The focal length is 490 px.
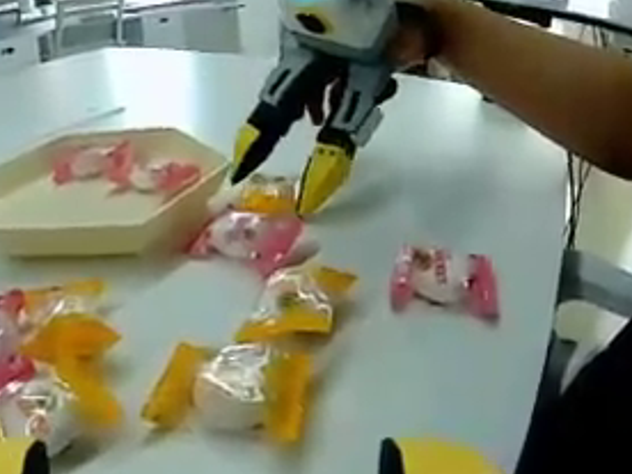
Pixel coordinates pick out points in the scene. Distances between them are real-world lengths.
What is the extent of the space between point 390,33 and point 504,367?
25.2 centimetres

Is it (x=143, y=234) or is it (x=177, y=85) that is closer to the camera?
(x=143, y=234)

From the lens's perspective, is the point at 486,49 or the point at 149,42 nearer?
the point at 486,49

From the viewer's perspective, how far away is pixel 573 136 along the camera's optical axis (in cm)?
36.6

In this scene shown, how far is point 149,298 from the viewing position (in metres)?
0.266

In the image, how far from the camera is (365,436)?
193mm

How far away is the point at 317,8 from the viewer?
0.307 m

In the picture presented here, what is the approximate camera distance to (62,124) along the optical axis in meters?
0.566

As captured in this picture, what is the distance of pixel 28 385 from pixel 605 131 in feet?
1.408

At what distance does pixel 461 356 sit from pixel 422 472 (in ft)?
0.495

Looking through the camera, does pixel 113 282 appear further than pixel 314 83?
No

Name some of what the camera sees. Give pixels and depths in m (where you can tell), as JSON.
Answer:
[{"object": "single pink marshmallow", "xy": [445, 280], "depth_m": 0.269}, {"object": "cream hexagonal bowl", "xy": [67, 223]}]

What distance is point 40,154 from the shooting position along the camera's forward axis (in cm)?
38.9

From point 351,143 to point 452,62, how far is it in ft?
0.455

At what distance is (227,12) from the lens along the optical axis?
356.6cm

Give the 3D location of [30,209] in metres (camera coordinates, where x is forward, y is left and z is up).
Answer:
(0.343, 0.229, 0.021)

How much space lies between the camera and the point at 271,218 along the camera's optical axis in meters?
0.318

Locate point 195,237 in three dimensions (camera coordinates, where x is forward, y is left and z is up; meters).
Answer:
(0.324, 0.082, 0.000)
